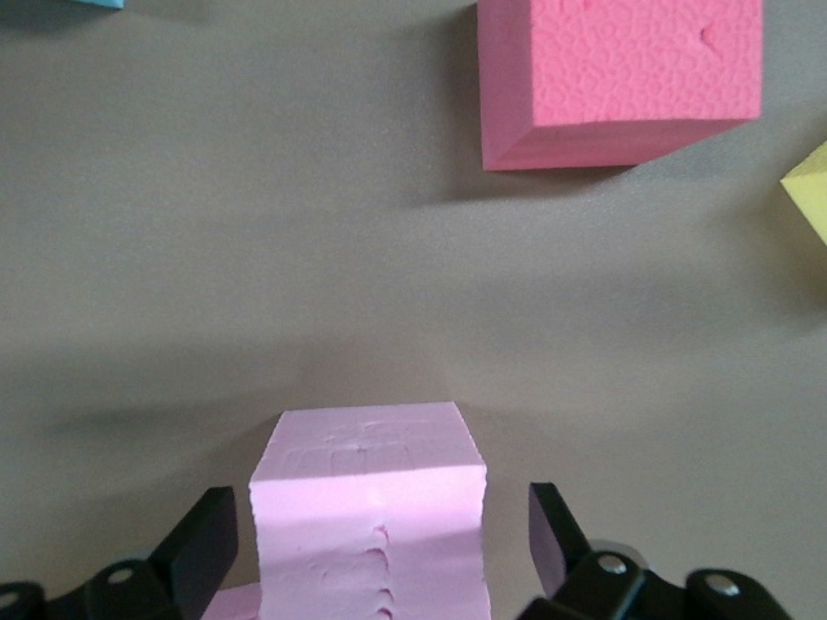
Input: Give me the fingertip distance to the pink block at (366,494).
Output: About 42 millimeters.
